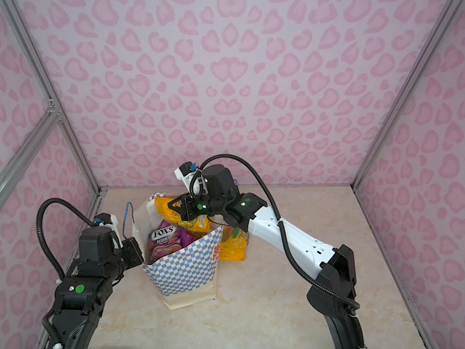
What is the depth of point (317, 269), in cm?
52.1
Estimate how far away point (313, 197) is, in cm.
120.6
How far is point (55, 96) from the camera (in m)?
0.908
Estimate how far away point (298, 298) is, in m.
0.908
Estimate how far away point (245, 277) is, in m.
0.956
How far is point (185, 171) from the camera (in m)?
0.707
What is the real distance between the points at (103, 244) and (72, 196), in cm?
65.5
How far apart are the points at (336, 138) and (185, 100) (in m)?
0.615
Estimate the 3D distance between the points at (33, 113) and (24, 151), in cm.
15.6
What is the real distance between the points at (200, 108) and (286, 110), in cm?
31.2
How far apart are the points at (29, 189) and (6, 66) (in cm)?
34.4
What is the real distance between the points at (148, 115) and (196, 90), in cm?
20.1
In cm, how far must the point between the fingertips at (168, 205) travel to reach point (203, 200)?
13.7
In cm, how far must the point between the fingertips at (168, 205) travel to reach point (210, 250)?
17.7
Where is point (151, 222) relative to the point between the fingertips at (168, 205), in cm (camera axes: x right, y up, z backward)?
-8.4, -5.6, -15.4
